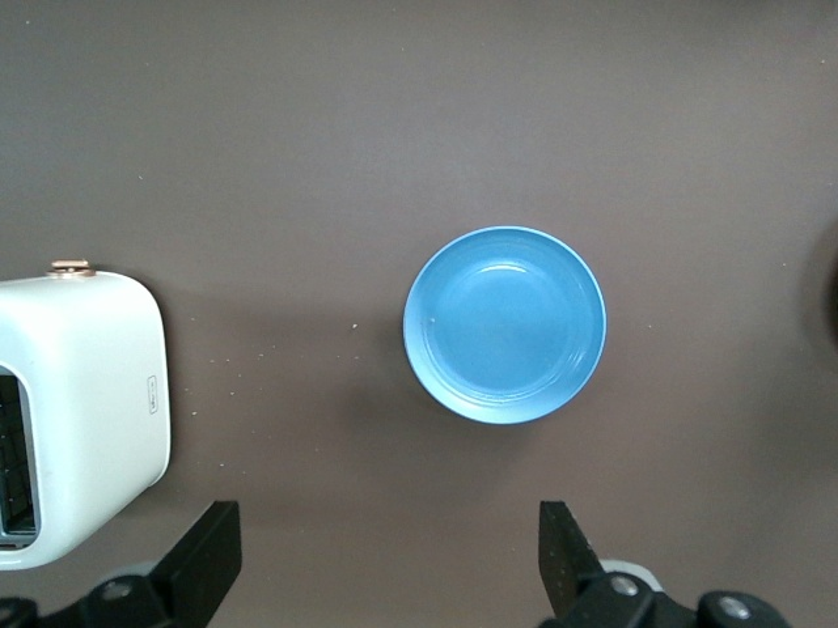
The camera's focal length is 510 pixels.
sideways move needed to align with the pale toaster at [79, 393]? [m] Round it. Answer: 0.26 m to the left
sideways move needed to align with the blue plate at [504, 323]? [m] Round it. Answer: 0.09 m to the right
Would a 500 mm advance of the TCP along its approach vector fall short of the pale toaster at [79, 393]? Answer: no
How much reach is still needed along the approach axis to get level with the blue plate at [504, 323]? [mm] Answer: 355 mm
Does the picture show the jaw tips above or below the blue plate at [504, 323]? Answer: below
